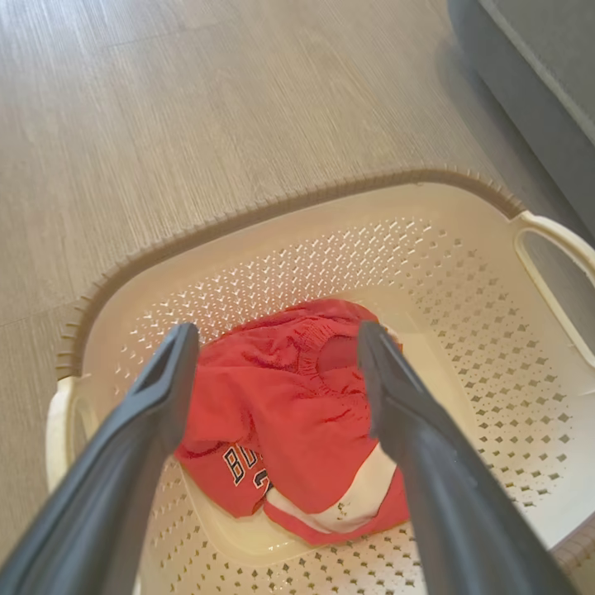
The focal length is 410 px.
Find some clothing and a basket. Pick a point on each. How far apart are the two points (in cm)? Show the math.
Clothing: at (279, 453), depth ≈ 29.3 cm
Basket: at (401, 240), depth ≈ 31.4 cm
Gap across the image ≈ 18.1 cm
Depth gap = 31.4 - 29.3 = 2.1 cm
Total distance = √(gap across the image² + depth gap²) = √(18.1² + 2.1²) = 18.2 cm
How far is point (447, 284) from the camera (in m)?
0.331
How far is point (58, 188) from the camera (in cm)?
42.4
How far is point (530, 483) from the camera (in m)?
0.265
